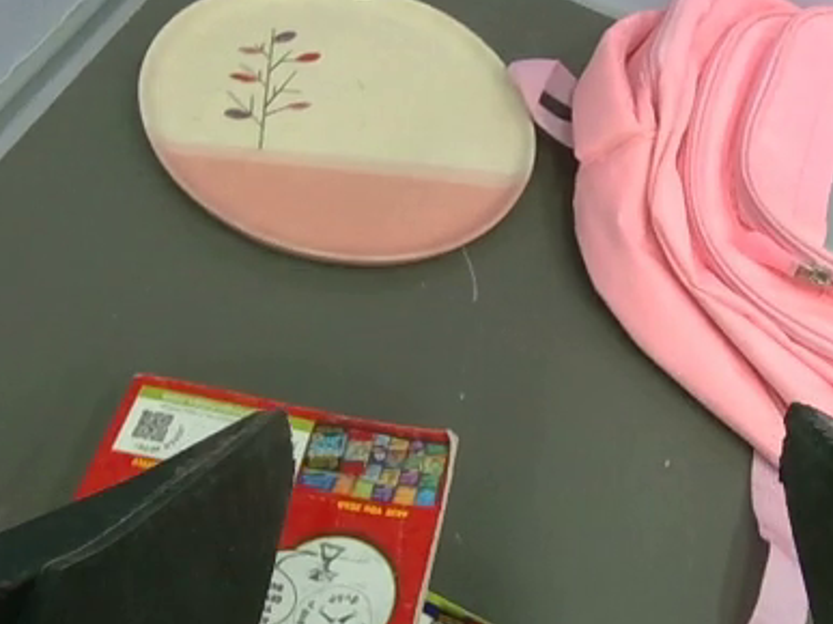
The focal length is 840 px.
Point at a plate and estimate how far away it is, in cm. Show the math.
Pixel: (336, 112)
Opposite edges: (141, 72), (529, 169)
Span in pixels = sqrt((529 - 141)^2 + (169 - 72)^2) = 400 px
Real span ≈ 20.7 cm
Depth = focal length * real span / span in pixels = 840 * 20.7 / 400 = 43.5 cm
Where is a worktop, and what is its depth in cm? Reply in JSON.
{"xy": [646, 450], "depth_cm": 40.7}
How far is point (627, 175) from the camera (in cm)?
43.2
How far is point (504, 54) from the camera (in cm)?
54.0
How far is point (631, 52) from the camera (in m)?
0.476
